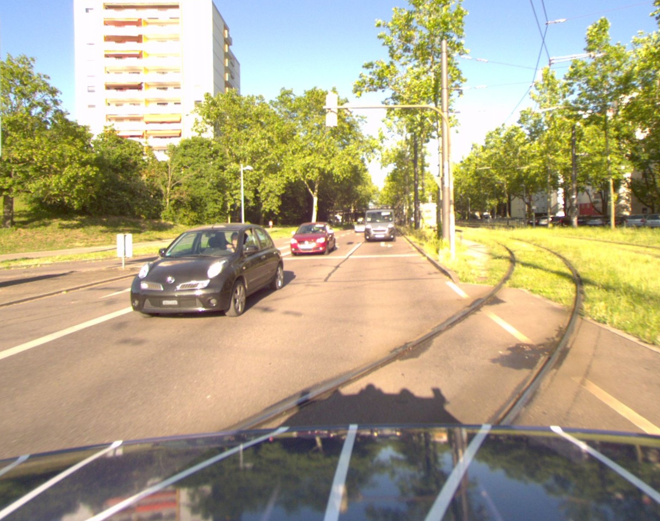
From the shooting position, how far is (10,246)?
83.5 feet

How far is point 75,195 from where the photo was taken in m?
25.9

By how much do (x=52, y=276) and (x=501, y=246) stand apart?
53.5 feet

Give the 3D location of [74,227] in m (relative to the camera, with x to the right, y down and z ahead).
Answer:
(-18.57, -2.56, 29.93)

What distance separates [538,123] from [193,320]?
119ft

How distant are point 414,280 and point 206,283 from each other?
5.01m

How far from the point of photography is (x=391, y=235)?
25768 millimetres

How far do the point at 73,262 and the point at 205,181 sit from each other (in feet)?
95.4

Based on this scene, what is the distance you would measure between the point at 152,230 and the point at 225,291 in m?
31.6

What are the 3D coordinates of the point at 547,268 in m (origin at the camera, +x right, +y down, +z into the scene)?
(5.75, 0.20, 10.07)

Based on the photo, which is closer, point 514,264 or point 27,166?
point 514,264

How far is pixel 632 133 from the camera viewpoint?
152ft

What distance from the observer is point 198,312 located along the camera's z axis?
6.08 meters

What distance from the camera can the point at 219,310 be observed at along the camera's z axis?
6111 mm

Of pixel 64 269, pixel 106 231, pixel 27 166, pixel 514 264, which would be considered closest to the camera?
pixel 514 264

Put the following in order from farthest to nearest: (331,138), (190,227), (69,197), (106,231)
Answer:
(331,138), (190,227), (106,231), (69,197)

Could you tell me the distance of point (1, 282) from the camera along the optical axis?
41.7ft

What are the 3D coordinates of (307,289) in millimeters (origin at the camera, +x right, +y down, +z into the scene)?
(-504, 663, 9541)

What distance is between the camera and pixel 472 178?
68.4m

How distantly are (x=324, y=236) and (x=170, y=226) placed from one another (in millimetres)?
25318

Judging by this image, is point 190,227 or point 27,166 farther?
point 190,227

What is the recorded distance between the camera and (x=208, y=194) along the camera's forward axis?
44.4 m

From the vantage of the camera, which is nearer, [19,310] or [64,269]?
[19,310]
